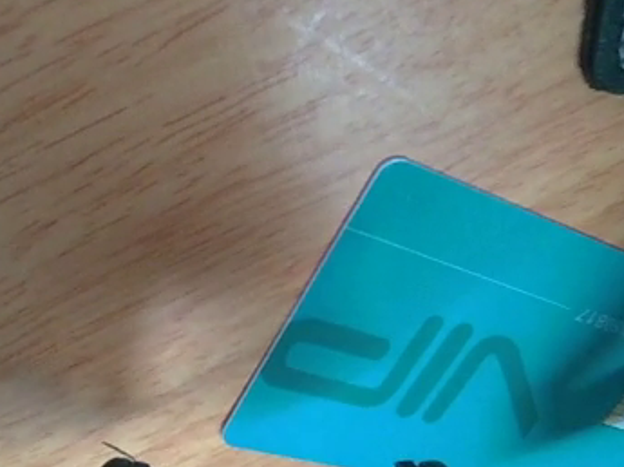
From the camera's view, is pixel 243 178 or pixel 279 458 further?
pixel 279 458

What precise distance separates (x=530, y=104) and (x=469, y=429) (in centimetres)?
6.1

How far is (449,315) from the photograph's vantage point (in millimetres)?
111

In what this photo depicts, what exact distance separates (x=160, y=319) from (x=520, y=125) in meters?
0.06

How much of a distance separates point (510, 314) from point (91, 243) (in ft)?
0.22

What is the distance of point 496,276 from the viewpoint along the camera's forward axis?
4.30 inches

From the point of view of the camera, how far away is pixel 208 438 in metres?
0.11

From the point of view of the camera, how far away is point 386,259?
102 millimetres

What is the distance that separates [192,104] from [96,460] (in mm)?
60

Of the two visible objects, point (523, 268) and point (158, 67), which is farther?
point (523, 268)

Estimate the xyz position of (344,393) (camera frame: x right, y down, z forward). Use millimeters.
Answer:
(5, 26, 114)

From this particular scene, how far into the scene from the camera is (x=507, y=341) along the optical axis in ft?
0.39

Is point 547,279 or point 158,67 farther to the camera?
point 547,279

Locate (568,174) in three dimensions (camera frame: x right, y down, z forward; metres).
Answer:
(0.036, -0.008, 0.103)

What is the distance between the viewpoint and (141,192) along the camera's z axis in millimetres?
87

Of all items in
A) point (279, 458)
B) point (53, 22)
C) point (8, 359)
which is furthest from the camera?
point (279, 458)

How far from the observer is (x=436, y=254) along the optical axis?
10.4 cm

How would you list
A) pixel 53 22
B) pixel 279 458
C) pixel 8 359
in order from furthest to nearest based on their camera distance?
pixel 279 458
pixel 8 359
pixel 53 22

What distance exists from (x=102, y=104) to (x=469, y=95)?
1.80 inches

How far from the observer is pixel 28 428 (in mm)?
101

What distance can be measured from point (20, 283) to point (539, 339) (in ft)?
0.27

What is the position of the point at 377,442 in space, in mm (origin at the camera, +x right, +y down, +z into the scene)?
(11, 36, 122)

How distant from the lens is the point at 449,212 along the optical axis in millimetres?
101
